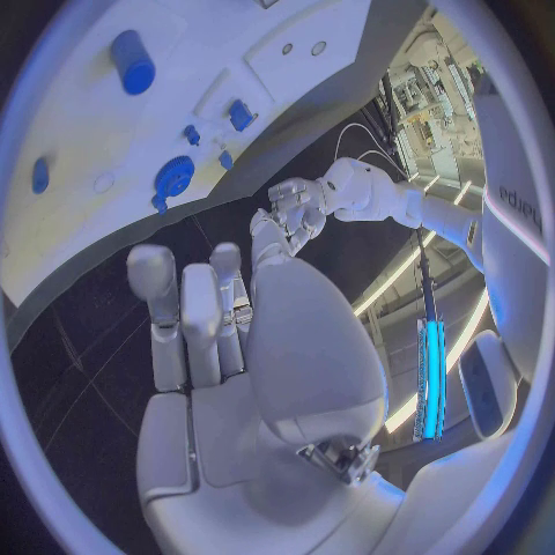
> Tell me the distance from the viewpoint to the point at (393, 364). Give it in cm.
Somewhere near 207.1 centimeters.
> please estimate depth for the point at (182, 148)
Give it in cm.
About 14.7 centimeters.
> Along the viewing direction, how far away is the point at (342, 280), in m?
1.208 meters, roughly.
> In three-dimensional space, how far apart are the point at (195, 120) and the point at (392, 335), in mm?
Approximately 3357 millimeters.
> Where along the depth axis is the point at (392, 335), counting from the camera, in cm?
It's roughly 231.8 centimeters from the lens.
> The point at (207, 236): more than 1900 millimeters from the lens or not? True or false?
false
